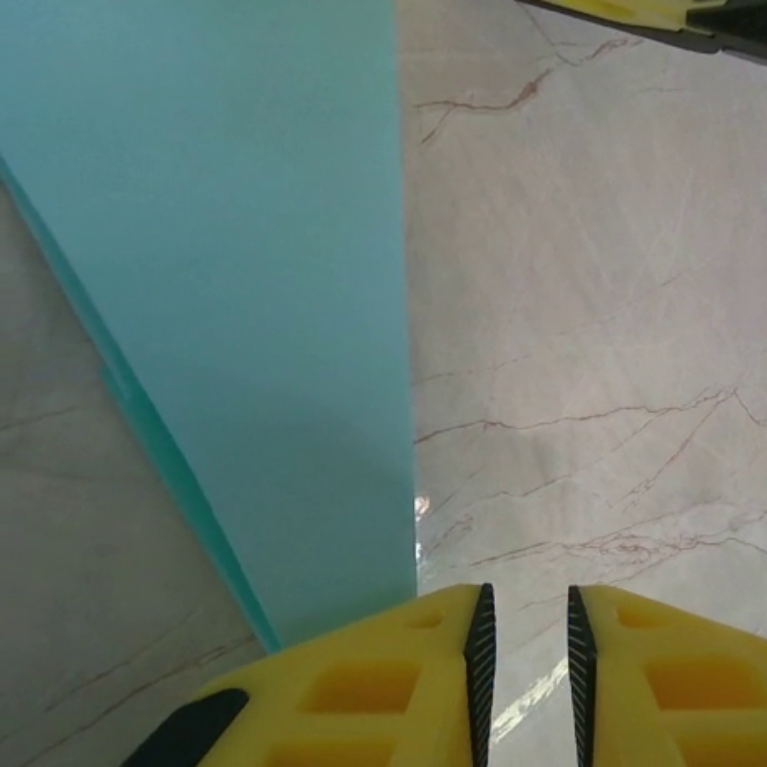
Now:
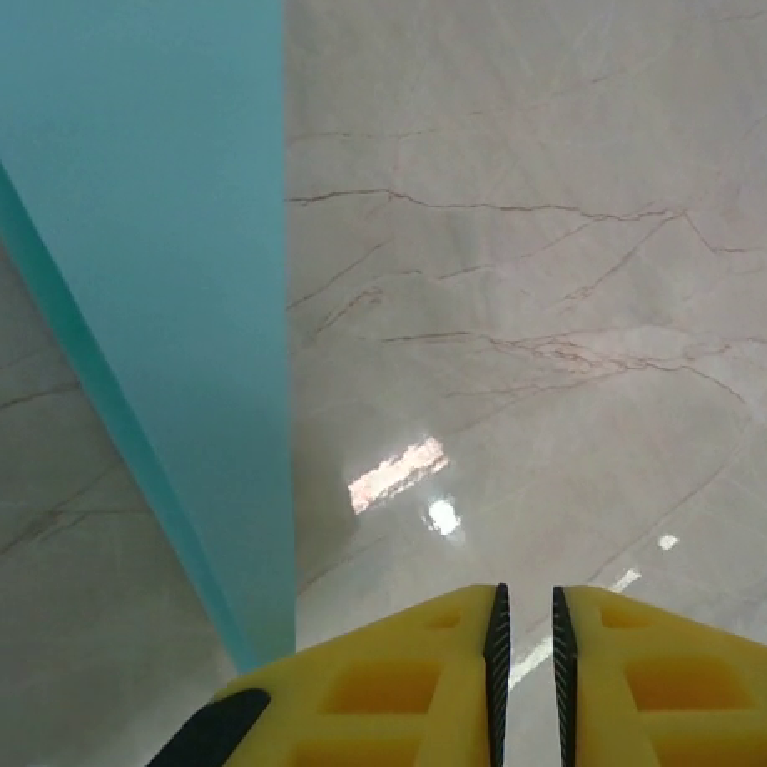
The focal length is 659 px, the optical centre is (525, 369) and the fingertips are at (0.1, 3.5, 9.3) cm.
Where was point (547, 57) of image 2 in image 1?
[625, 269]
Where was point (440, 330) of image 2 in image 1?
[521, 544]
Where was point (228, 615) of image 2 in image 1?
out of view
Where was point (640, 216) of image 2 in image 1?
[697, 403]
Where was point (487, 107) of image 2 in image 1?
[571, 326]
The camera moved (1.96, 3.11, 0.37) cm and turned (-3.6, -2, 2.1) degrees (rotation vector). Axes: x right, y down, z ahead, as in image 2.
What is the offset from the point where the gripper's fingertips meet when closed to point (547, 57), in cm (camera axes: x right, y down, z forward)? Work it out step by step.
Match in image 1: (625, 269)
Lens distortion: small
With the camera's turn undone = (625, 269) rotated by (3.6, 2, -2.1) degrees = (645, 221)
Shift in y = 221 - 57 = 164 px
Pixels from centre = 221 - 369 = -148 px
Depth = (focal length · move down - pixels from centre · move ahead) / shift = (659 · 3.11 - (-148) · 0.37) / 164 = (2049.49 - (-54.76)) / 164 = 2104.25 / 164 = 12.8 cm
Right of the camera = (x - centre x) · depth / focal length = (547 - 525) · 12.8 / 659 = 0.4 cm
Down from the camera = (y - centre y) · depth / focal length = (57 - 369) · 12.8 / 659 = -6.1 cm
From the fingertips = (right, down, depth) - fingertips = (0.4, -6.1, 12.8) - (0.1, 3.5, 9.3) = (0.3, -9.6, 3.5) cm
Is that point where the fingertips would close? no
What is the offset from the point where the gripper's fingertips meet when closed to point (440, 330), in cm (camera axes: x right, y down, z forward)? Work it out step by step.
Match in image 1: (521, 544)
Lens distortion: small
With the camera's turn undone = (521, 544) rotated by (3.6, 2, -2.1) degrees = (549, 500)
Shift in y = 500 - 330 = 170 px
Pixels from centre = 500 - 369 = 131 px
Depth = (focal length · move down - pixels from centre · move ahead) / shift = (659 · 3.11 - 131 · 0.37) / 170 = (2049.49 - 48.47) / 170 = 2001.02 / 170 = 11.8 cm
Right of the camera = (x - centre x) · depth / focal length = (440 - 525) · 11.8 / 659 = -1.5 cm
Down from the camera = (y - centre y) · depth / focal length = (330 - 369) · 11.8 / 659 = -0.7 cm
From the fingertips = (right, down, depth) - fingertips = (-1.5, -0.7, 11.8) - (0.1, 3.5, 9.3) = (-1.6, -4.2, 2.5) cm
Is that point where the fingertips would close? no
